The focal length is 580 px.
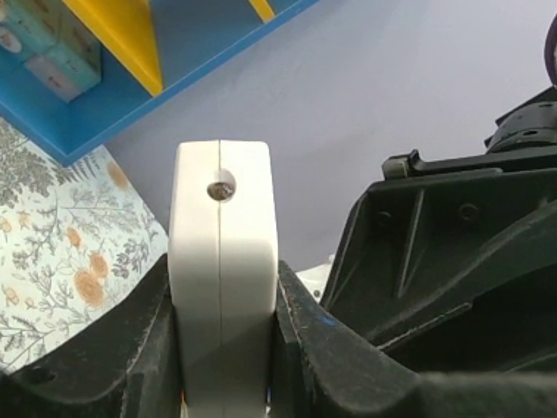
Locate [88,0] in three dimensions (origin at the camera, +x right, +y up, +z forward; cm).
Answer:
(-17.3, 18.9, 50.8)

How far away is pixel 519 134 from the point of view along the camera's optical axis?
10.28 inches

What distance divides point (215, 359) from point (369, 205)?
113mm

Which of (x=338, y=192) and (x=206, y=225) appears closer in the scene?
(x=206, y=225)

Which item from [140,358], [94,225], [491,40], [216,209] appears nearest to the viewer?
[140,358]

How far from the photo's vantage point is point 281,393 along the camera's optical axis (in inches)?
3.88

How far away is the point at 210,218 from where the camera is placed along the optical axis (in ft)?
0.331

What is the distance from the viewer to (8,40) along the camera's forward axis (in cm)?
58.0

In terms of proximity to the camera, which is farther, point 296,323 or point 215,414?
point 215,414

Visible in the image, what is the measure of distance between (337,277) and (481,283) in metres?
0.044

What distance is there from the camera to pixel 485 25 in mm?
733

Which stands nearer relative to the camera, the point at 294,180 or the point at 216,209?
the point at 216,209

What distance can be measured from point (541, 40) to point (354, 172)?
0.285 metres

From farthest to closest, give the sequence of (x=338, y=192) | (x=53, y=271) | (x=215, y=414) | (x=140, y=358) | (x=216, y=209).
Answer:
(x=338, y=192)
(x=53, y=271)
(x=215, y=414)
(x=216, y=209)
(x=140, y=358)

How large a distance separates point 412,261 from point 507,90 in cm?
66.1

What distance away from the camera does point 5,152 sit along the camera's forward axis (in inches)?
20.79

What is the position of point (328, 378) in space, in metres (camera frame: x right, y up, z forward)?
(0.006, -0.021, 0.073)

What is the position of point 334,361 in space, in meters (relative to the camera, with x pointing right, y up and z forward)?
(0.008, -0.021, 0.082)

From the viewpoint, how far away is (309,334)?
0.305 feet

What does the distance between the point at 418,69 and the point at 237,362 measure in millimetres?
697

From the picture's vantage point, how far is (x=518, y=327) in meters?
0.191

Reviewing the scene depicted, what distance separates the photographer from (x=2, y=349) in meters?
0.404

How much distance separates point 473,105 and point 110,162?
1.577 feet
